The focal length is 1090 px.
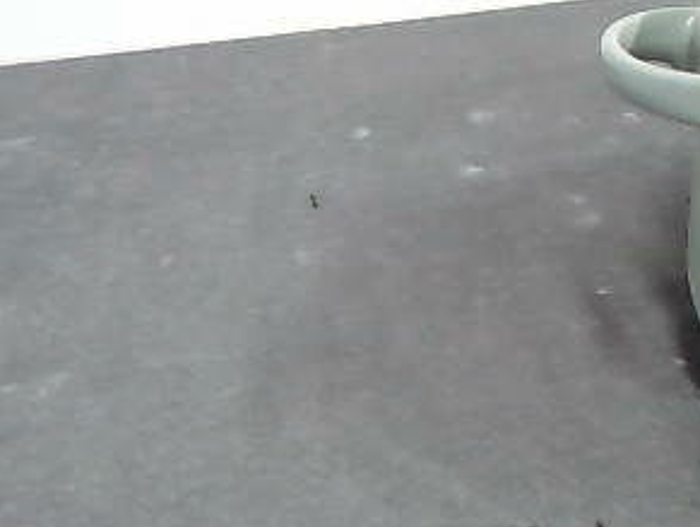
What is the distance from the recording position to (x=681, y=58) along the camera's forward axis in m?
0.316

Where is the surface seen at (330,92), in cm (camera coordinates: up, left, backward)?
(10.0, 1.0, -66.2)

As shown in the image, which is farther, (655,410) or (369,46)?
(369,46)

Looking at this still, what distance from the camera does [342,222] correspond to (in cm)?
50.1

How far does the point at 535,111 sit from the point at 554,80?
0.163 ft

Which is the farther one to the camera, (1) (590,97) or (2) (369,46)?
(2) (369,46)

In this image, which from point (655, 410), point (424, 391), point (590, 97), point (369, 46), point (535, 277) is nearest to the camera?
point (655, 410)

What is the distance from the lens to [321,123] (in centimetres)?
61.8

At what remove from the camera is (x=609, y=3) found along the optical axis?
29.99 inches

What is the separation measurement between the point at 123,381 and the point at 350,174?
18.6 centimetres

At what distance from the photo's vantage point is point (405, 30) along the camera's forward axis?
2.481 ft

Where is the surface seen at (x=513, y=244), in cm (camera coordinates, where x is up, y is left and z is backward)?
(0.9, -6.9, -46.3)

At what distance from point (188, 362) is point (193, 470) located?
6.7 centimetres

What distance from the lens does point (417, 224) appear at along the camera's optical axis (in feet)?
1.614

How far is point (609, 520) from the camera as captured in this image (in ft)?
0.996

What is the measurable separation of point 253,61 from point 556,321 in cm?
38.5

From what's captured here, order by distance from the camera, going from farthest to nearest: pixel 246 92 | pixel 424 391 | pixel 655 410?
pixel 246 92, pixel 424 391, pixel 655 410

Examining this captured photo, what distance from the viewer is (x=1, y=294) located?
1.578 feet

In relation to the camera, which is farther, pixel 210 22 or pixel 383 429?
pixel 210 22

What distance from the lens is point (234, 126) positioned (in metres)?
0.629

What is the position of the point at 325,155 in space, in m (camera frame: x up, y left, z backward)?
(0.056, 0.012, -0.578)

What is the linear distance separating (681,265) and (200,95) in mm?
351

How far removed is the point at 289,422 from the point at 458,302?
0.092 metres
